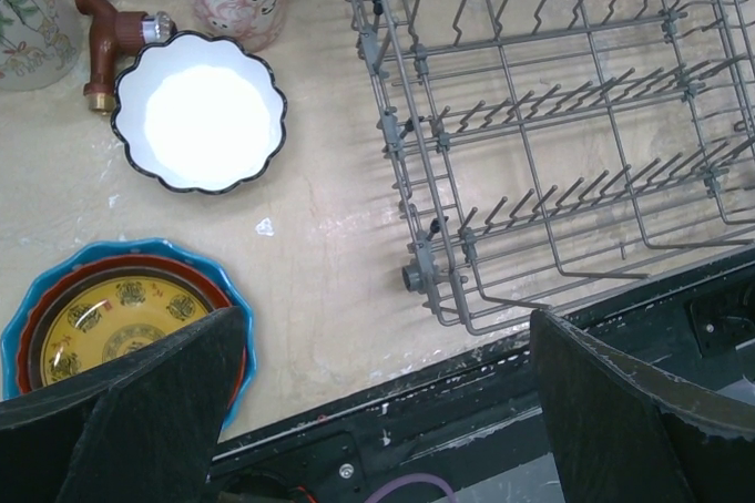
With respect to the green-lined mug, does a leftward slide of the gripper in the camera image move it away from it or toward it?
Toward it

Looking at this photo's reflection in a mirror, which side of the picture is the scalloped bowl at [106, 267] on, left or right?
Right

Judging by the camera image, is 'the gripper is not to the right of the green-lined mug' true or false?
False

The scalloped bowl at [106, 267] should sit in the middle of the final image. Trimming is not allowed, only adding canvas: which side, right or left?
Left

